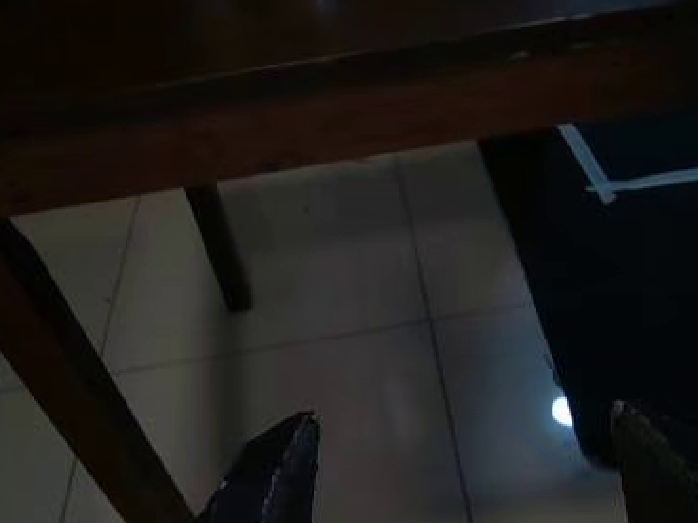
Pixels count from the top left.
please estimate depth for the spot at pixel (402, 14)
In cm, please. Leave out the unit.
47.1
what is distance of the spot at pixel (69, 130) to the camera
In cm, please. Leave out the unit.
46.3
Depth to the spot at pixel (689, 464), please. In cm, please. Leave out the unit.
8.4
farther from camera: the spot at pixel (531, 107) or the spot at pixel (242, 288)?
spot at pixel (242, 288)
How much distance separates the camera from the spot at pixel (527, 14) (cm)? Leave out the unit.
44.7
Quick one: depth of the spot at pixel (175, 94) (cm)? Leave out the unit.
45.4
Kindly provide the distance between the spot at pixel (175, 94) and the spot at pixel (402, 14). In cm, please. Leave out the unit.
13.9
